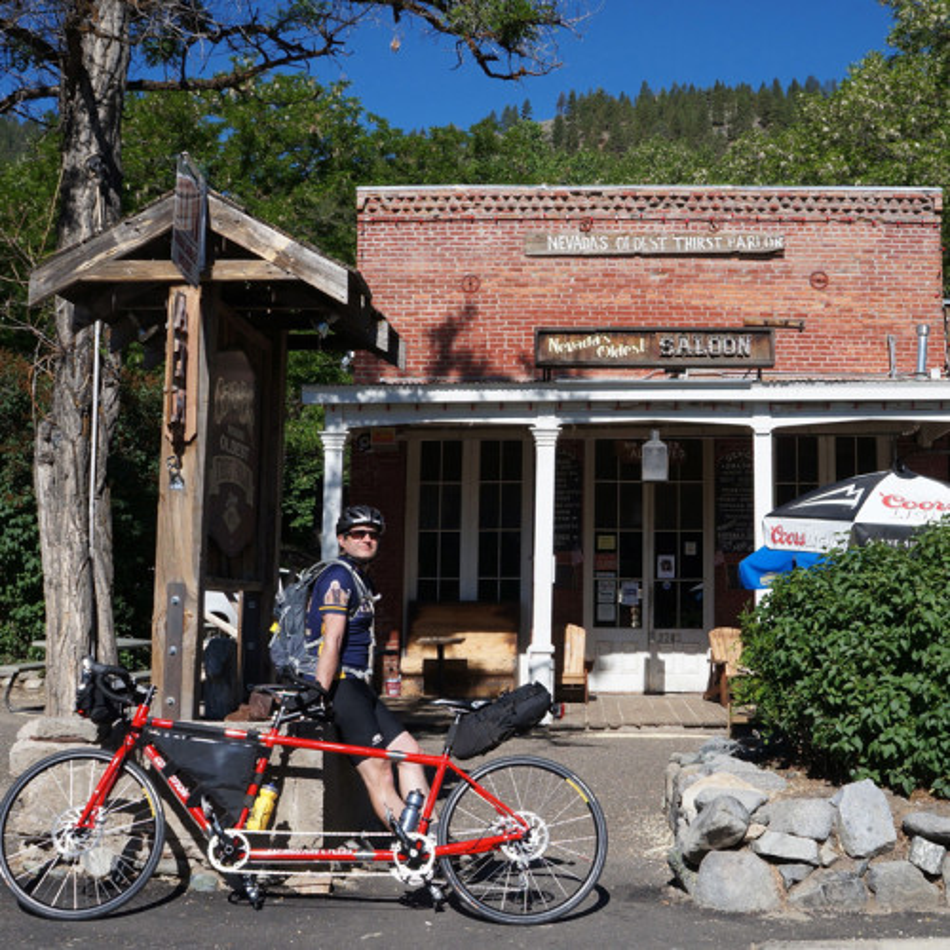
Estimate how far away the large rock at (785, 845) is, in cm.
557.0
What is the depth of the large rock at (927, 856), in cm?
548.8
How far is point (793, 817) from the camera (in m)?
5.645
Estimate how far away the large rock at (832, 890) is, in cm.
544.9
